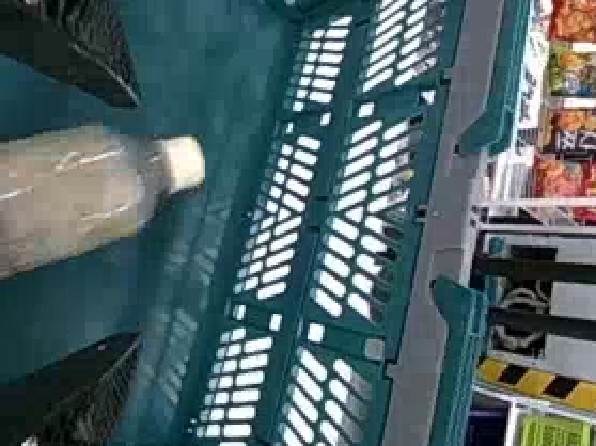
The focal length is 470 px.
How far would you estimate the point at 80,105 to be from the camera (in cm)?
34.9

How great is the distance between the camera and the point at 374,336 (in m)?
0.284

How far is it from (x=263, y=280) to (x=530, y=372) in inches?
71.65

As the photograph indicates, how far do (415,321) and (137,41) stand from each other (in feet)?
0.978

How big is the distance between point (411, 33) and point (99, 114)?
0.246 metres

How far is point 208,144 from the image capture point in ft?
1.355

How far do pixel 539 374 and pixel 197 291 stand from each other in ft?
5.997

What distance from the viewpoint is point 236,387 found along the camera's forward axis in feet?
1.216

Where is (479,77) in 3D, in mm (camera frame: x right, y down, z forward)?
(112, -89, 278)

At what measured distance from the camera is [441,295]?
0.254 metres

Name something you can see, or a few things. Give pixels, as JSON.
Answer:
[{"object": "bottle", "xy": [45, 201]}]

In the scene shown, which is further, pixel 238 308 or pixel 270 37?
pixel 270 37

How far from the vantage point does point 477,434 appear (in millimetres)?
1653

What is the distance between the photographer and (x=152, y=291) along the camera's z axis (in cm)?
38.4

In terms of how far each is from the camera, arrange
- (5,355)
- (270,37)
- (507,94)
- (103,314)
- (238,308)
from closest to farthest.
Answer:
(507,94) → (5,355) → (103,314) → (238,308) → (270,37)

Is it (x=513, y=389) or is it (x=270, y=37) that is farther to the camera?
(x=513, y=389)

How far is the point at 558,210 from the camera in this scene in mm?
1150

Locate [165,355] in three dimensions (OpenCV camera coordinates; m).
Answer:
(-0.109, 0.110, 0.391)
